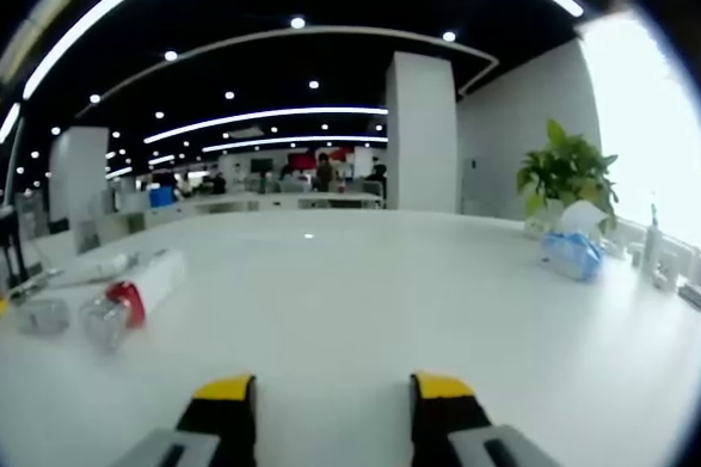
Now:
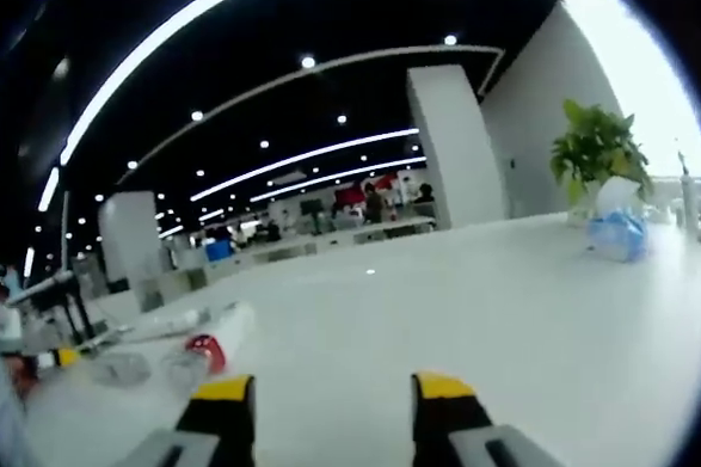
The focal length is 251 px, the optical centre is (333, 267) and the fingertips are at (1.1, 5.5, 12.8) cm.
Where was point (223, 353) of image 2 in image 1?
[142, 304]
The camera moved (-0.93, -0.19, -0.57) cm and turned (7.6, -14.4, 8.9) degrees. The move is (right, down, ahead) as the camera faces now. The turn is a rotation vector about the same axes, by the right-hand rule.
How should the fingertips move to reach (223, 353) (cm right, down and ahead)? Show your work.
In image 1: (142, 304)
Lens distortion: too large to triangulate
Depth: about 20.7 cm
Right of the camera: about -10.3 cm
Down from the camera: about 8.0 cm
Offset = (right, down, depth) - fingertips = (-10.3, 8.0, 20.7) - (1.1, 5.5, 12.8) = (-11.4, 2.5, 7.9) cm
If I closed now, would that point be between the fingertips? no
